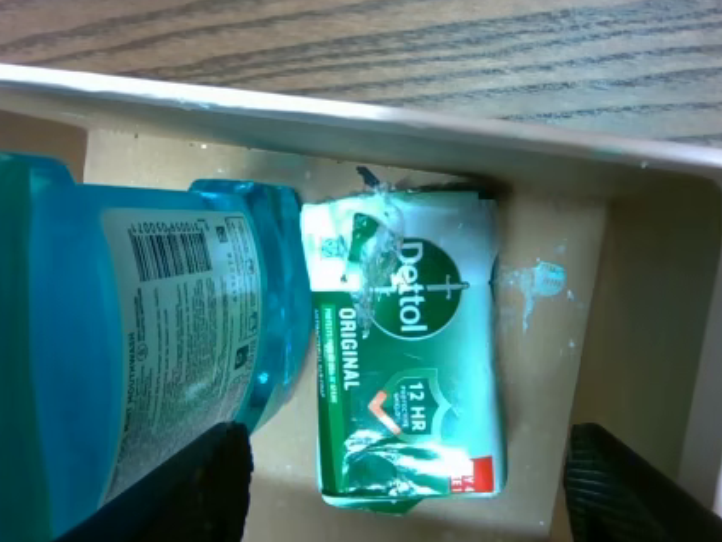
Width-wise, the green packet at (401, 246) comes in at 0.048 m.
At full length, the green packet at (401, 246) measures close to 0.088 m.
Of the two, the box at (651, 217) and the blue mouthwash bottle at (87, 312), the one nearest the camera is the blue mouthwash bottle.
